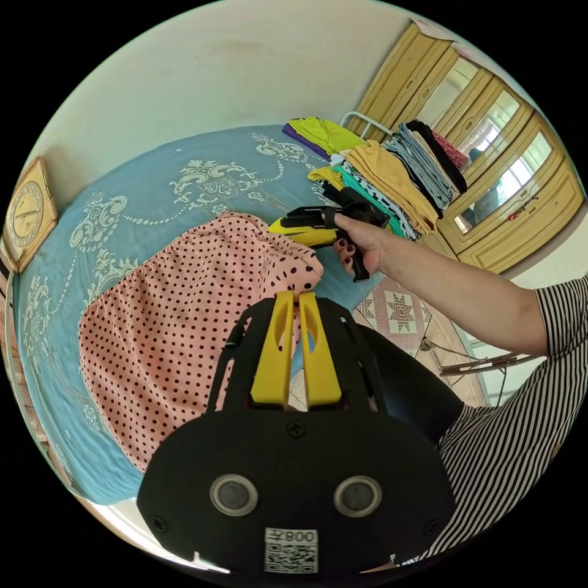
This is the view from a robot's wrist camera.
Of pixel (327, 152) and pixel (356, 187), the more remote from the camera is pixel (327, 152).
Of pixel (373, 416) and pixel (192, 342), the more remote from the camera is pixel (192, 342).
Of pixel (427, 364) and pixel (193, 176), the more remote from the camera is pixel (427, 364).
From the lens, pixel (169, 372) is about seven inches away.
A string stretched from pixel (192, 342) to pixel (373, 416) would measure nine inches.
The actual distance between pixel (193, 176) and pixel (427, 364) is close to fifty-nine inches.
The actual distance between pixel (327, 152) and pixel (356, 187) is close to thirteen inches.
